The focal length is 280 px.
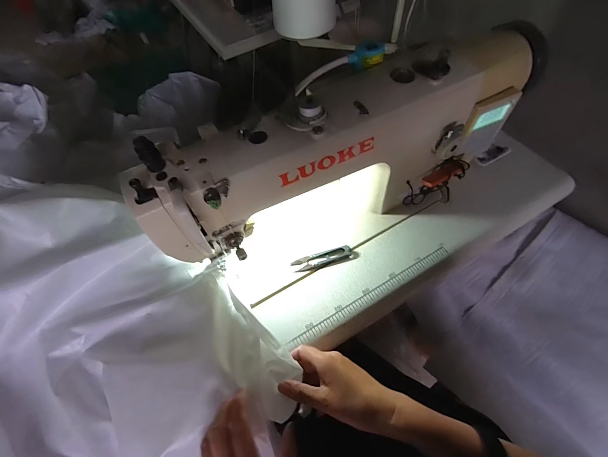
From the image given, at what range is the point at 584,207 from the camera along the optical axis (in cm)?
100.9

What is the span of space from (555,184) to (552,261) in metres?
0.200

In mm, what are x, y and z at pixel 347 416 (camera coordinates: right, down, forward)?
(47, 205, 310)

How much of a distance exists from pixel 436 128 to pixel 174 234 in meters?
0.381

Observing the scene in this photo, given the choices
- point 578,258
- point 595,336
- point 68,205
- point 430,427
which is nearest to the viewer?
point 430,427

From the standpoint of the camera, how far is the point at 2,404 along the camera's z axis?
0.375 meters

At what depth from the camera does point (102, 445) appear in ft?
1.095

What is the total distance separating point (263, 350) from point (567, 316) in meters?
0.648

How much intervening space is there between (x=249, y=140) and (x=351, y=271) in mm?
260

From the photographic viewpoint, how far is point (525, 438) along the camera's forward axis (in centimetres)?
55.8

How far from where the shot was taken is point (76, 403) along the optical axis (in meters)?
0.354

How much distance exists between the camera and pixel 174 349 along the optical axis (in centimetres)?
37.5

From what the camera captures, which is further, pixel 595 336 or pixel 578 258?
pixel 578 258

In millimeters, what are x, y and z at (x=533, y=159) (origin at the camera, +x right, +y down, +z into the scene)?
(467, -139, 576)

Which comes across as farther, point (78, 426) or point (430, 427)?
point (78, 426)

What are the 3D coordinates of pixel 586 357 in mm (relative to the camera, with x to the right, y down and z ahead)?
(558, 254, 560)

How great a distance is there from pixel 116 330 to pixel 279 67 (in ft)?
5.691

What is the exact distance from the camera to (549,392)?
0.557m

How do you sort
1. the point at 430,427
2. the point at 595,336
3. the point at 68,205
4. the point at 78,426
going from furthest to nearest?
the point at 595,336, the point at 68,205, the point at 78,426, the point at 430,427

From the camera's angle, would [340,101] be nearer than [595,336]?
Yes

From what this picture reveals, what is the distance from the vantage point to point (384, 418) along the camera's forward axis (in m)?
0.301

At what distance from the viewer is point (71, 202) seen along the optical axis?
460 millimetres

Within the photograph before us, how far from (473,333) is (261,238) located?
51.1 centimetres
